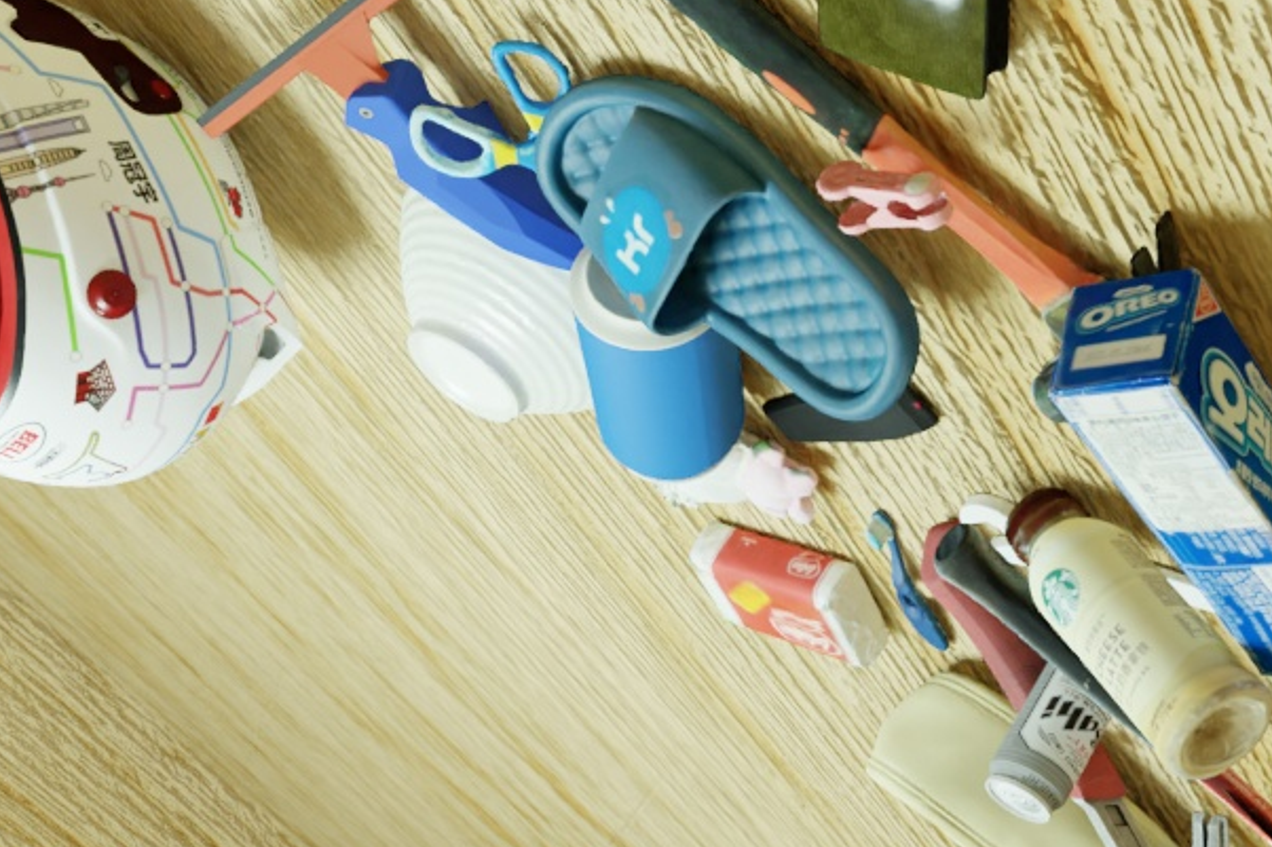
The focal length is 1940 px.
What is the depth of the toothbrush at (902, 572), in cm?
111.9
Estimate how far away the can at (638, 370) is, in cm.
98.1
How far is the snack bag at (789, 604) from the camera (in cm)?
119.2
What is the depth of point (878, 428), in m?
0.998
